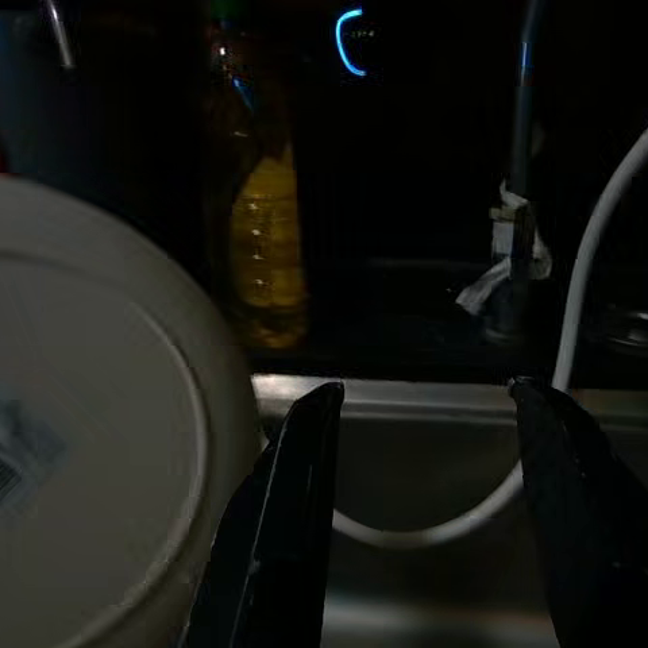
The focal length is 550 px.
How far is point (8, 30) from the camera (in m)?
0.35
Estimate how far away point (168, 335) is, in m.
0.18
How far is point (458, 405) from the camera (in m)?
0.41
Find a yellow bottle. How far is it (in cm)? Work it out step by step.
Pixel: (265, 219)
Edge pixels: (258, 164), (274, 348)
Span in pixels = sqrt((274 - 258)**2 + (348 - 164)**2) = 185 px
Physical span ~ 15.0 cm
Depth = focal length * physical span / span in pixels = 550 * 15.0 / 185 = 44.6 cm
